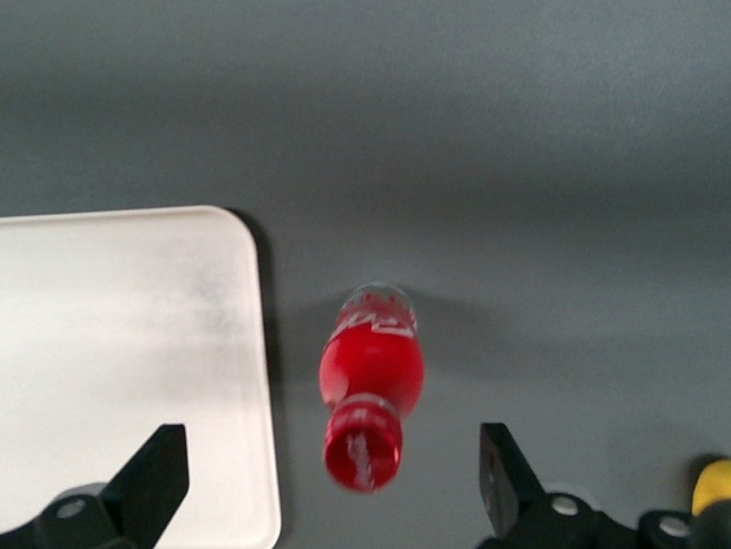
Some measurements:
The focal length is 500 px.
the point at [89, 227] camera depth ... 336mm
camera range to the point at [76, 92] ... 321mm
the point at [229, 465] range from camera ... 364mm
the point at [228, 83] distance from lens ... 319mm
distance the point at [560, 540] to the point at [228, 83] ... 313mm
the point at [422, 209] distance from viewpoint ... 330mm
the point at [560, 540] depth ... 86mm
